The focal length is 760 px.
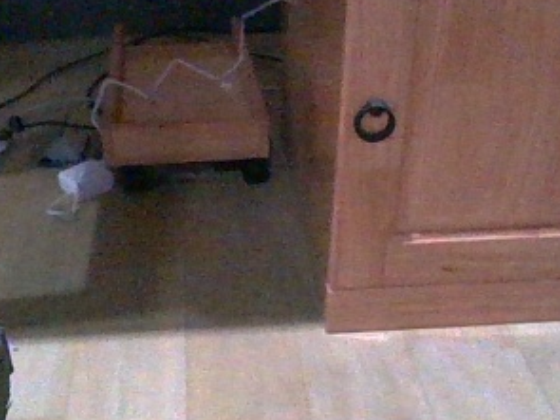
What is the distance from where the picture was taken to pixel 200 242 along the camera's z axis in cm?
108.6

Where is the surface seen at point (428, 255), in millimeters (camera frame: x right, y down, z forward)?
(163, 50, 846)

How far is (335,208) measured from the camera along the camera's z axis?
0.814 m

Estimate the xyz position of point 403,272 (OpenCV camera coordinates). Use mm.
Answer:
(137, 70, 855)

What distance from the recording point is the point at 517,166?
81.0 centimetres

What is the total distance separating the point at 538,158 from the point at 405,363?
0.912 feet

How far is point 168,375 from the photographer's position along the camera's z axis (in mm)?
870

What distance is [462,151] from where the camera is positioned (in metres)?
0.797

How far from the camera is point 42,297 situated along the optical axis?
986 mm

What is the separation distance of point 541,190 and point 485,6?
0.219 m

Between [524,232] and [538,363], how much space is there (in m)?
0.168

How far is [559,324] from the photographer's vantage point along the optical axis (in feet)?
3.107

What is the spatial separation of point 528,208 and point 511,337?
18.5 centimetres

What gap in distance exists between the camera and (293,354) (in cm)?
90.2

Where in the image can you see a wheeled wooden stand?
[186,116]
